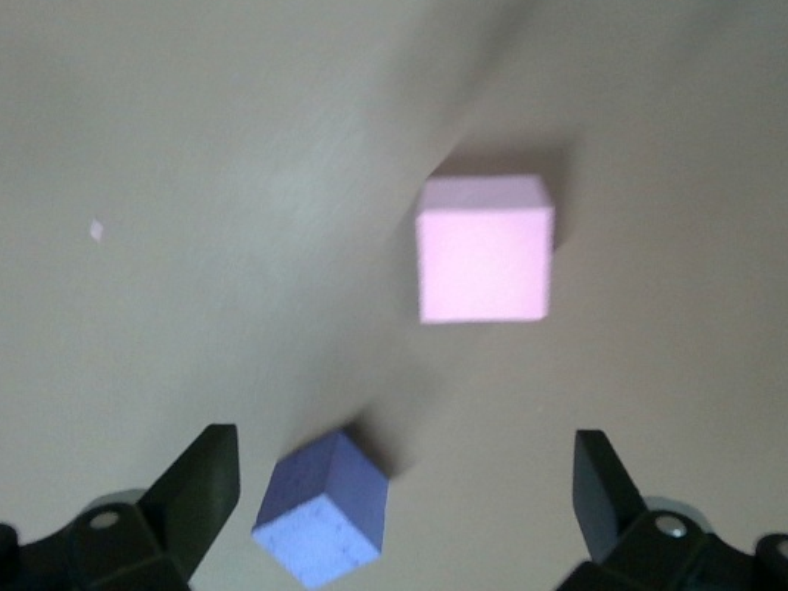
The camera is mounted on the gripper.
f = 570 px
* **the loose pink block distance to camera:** 281 mm.
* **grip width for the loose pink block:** 66 mm.
